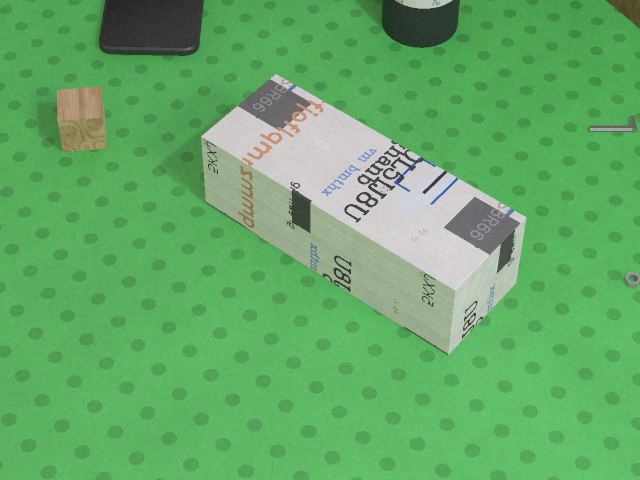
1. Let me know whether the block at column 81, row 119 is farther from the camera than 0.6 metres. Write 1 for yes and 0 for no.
1
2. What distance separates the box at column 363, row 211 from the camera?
Approximately 1.031 metres.
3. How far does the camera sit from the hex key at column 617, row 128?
Approximately 1.172 metres.
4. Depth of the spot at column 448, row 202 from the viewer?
Approximately 1.036 metres.
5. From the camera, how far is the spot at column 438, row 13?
Approximately 1.210 metres.
